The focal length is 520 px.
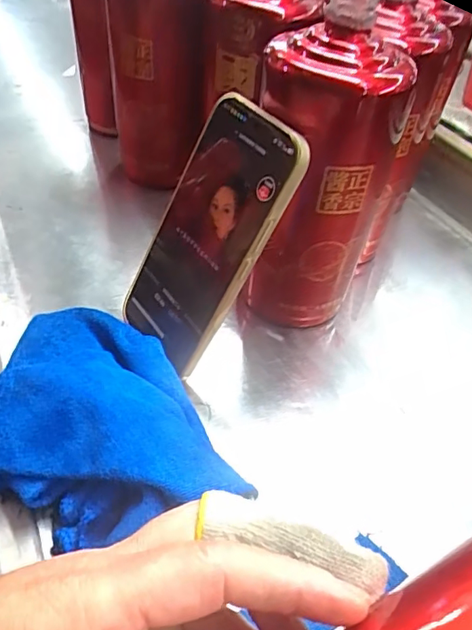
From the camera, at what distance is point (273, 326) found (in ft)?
1.191

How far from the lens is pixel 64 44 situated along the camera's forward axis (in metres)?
0.877

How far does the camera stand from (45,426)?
0.255 m

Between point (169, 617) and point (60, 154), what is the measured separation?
1.066m

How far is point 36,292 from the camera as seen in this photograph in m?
0.380

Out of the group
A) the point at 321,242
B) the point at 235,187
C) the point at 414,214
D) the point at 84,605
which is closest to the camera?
the point at 84,605

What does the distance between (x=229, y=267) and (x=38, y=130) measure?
0.900 meters

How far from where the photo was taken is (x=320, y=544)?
161 mm

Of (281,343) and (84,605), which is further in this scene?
(281,343)

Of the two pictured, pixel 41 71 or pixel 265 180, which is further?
pixel 41 71

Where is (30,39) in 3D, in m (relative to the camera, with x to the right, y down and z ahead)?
(-0.331, -0.442, 0.863)

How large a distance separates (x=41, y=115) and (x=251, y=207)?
0.882m

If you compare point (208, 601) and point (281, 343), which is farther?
point (281, 343)

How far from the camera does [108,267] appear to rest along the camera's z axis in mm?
402

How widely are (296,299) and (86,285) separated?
156 mm

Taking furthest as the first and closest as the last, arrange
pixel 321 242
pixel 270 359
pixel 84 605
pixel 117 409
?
1. pixel 270 359
2. pixel 321 242
3. pixel 117 409
4. pixel 84 605

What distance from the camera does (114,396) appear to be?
0.839 feet

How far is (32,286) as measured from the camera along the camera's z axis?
384 mm

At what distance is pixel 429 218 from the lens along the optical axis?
46.6 cm

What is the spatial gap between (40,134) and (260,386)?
91.1cm

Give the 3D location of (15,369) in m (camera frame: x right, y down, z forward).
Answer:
(-0.120, 0.030, 0.289)

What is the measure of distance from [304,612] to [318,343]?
0.738 ft

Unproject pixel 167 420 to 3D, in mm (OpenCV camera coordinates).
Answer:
(-33, 51, 254)
